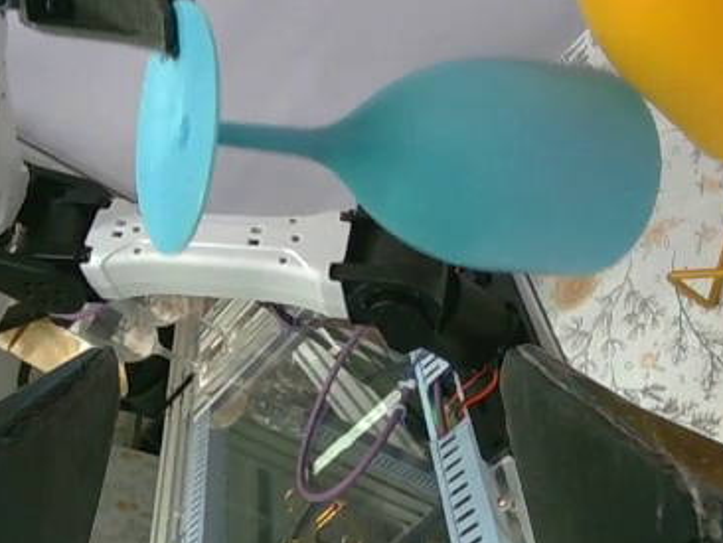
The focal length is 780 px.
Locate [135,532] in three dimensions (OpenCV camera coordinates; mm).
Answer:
(-710, 818, 2391)

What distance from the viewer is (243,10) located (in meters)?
0.736

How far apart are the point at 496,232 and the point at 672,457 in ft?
0.560

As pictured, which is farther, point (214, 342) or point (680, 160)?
point (214, 342)

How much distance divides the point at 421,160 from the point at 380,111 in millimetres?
21

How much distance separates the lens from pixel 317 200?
34.83 inches

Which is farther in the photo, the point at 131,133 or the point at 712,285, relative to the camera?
the point at 131,133

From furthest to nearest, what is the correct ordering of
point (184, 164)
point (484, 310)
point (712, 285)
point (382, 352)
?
point (382, 352)
point (484, 310)
point (712, 285)
point (184, 164)

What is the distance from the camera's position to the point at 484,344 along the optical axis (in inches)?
22.40

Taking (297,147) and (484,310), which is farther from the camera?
(484,310)

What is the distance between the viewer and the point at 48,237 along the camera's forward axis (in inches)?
21.05

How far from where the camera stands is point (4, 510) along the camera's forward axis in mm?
90

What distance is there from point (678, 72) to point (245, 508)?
2.190 feet

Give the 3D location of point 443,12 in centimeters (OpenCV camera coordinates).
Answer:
(7.9, -25.3, 75.8)

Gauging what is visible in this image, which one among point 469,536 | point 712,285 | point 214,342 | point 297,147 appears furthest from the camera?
point 214,342

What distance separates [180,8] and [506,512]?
40.6 cm

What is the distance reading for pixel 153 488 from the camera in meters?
2.544

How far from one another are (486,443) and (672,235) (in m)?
0.190

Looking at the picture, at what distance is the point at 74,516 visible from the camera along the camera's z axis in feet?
0.379

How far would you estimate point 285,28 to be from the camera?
0.752 meters

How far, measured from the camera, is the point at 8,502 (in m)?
0.091

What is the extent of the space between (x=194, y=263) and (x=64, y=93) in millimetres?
348

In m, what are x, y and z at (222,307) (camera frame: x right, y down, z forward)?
(-0.203, 0.051, 1.117)
